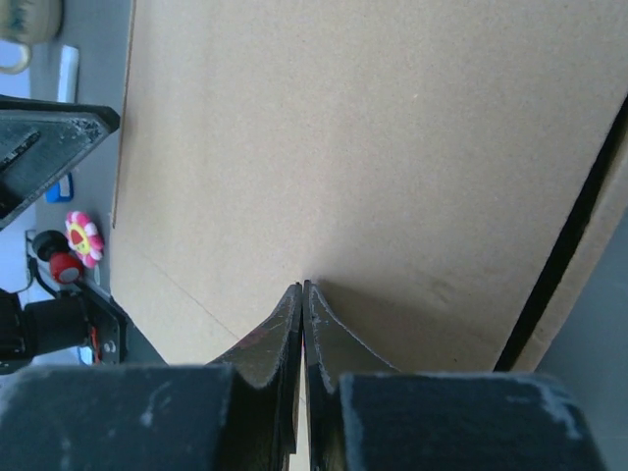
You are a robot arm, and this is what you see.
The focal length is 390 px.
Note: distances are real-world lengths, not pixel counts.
The distance of the spot at (131, 79) from the spot at (524, 261) is about 250 mm.
In the depth comparison of the spot at (131, 79) and the spot at (476, 319), the closer one is the spot at (476, 319).
The spot at (71, 308) appears at a camera distance of 448 mm.
The camera's distance to the spot at (563, 158) comes out to 97 mm.
Compared with the spot at (321, 193), the spot at (34, 320) is farther from the lens by 272 mm.
As far as I can tell, the spot at (524, 261) is 105 mm from the camera.
